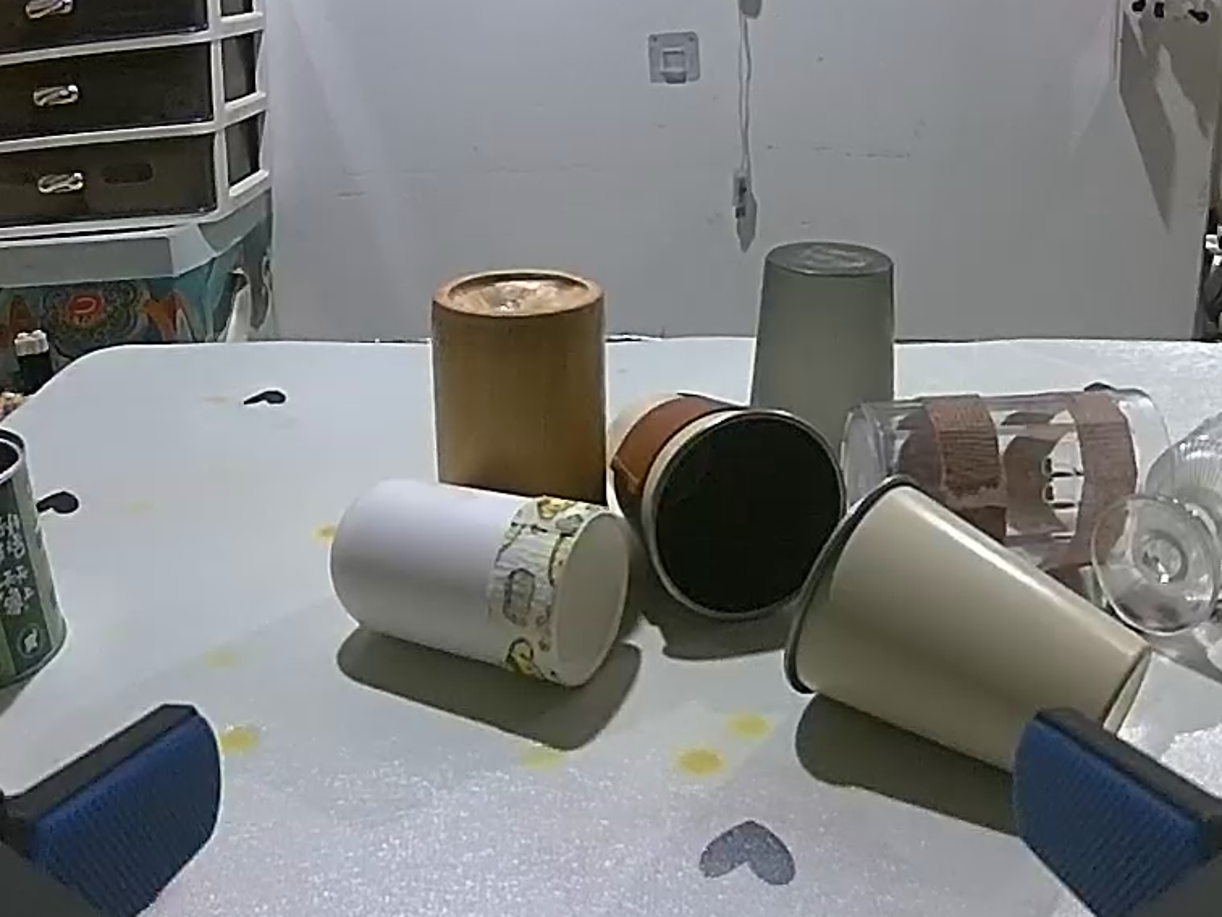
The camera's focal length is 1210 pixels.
Which side of the white cup at 471,573 is the beige cup at 920,625 on in the image, left or right?
=> right
Given a maximum jaw aperture of 3 centimetres, is the white cup at 471,573 narrow enough to be grasped between the jaws? True or false?
=> False
